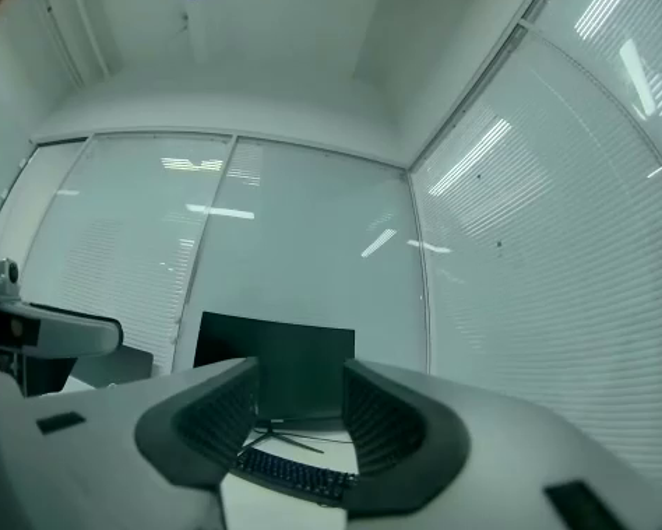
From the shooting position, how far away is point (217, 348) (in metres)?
0.631

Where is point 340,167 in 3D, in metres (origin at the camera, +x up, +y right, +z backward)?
(0.657, 0.075, -1.349)

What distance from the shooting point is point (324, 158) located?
4.390 ft

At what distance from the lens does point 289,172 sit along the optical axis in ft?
3.999

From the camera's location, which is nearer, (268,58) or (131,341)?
(131,341)

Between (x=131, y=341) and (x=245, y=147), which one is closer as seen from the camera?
(x=131, y=341)

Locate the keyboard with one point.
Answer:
(293, 476)

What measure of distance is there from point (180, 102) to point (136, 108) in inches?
16.20

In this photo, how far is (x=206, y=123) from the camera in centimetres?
113.5

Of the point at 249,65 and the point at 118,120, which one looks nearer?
the point at 118,120

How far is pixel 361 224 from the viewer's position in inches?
48.81

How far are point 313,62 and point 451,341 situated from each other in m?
2.734

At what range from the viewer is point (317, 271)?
1.069 metres

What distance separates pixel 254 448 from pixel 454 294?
1.097 metres

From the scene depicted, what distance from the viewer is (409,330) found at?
1.120 m

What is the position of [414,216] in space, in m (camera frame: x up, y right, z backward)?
(0.322, 0.567, -1.391)

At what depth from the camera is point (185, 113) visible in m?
1.114

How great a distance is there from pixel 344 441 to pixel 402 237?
43.88 inches
